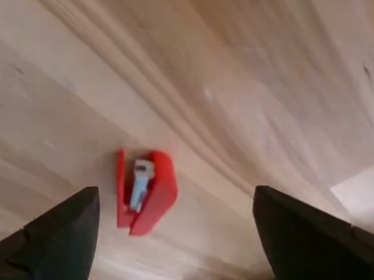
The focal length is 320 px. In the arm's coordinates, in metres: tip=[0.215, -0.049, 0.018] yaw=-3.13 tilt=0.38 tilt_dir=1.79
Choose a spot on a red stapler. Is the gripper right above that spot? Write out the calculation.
Red stapler: pixel (145, 191)
Where the gripper would land: (170, 135)
Offset right in the picture: about -0.011 m
Offset up in the picture: about -0.015 m
Picture right, in the arm's axes = (cos(yaw), sin(yaw)) = (cos(-3.13), sin(-3.13)) = (-1.000, -0.012)
Picture up, in the arm's axes = (-sin(yaw), cos(yaw)) = (0.012, -1.000)
Move = offset right * picture right + offset up * picture up = -0.011 * (-1.000, -0.012) + (-0.015) * (0.012, -1.000) = (0.011, 0.015) m
New position = tip + move = (0.215, -0.049) + (0.011, 0.015) = (0.226, -0.034) m
Distance to move = sqrt(0.011^2 + 0.015^2) = 0.019 m
Lined up (within 0.02 m)? 0.019 < 0.02, so yes
